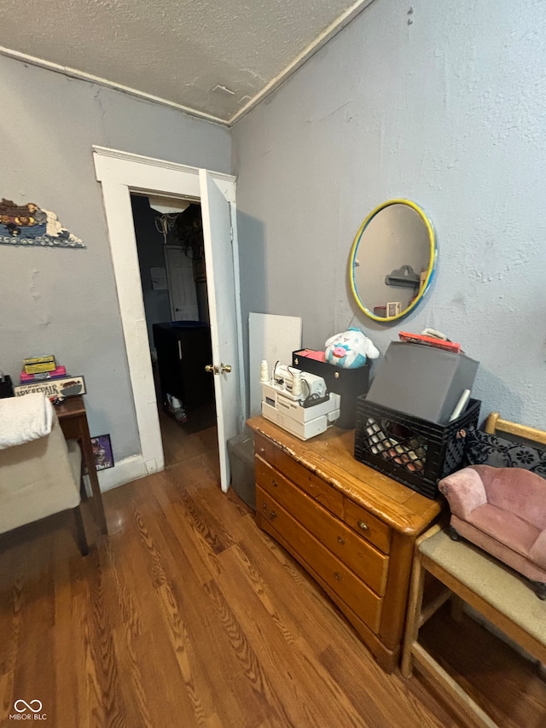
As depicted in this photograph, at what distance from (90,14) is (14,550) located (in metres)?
2.45

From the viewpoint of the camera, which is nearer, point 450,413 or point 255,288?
point 450,413

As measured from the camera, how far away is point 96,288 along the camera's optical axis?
1739 millimetres

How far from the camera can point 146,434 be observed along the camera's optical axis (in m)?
2.06

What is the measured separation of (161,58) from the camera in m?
1.38

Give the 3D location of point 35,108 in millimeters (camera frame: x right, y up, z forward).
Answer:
(-1158, 1244, 1435)

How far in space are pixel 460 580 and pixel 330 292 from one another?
48.1 inches

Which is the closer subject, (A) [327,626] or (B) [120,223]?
(A) [327,626]

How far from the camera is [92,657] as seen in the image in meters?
1.10

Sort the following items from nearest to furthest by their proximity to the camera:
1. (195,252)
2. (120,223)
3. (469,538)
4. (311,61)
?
(469,538) → (311,61) → (120,223) → (195,252)

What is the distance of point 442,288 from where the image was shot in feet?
3.61

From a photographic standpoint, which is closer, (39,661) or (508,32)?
(508,32)

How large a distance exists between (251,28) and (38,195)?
1.26 m

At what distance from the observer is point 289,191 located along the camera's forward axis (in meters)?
1.64

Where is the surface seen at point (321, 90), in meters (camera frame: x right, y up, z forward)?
(0.22, 1.28, 1.37)

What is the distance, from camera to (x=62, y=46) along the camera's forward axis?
1.30 metres

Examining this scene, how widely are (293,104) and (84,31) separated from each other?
36.9 inches

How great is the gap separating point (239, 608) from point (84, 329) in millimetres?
1659

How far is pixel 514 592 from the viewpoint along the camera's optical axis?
739 mm

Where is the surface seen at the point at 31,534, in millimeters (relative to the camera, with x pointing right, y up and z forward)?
(-1341, -950, 1638)

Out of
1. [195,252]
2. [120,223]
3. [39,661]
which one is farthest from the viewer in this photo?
[195,252]

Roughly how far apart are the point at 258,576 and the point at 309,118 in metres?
2.23

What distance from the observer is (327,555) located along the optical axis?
3.84 ft
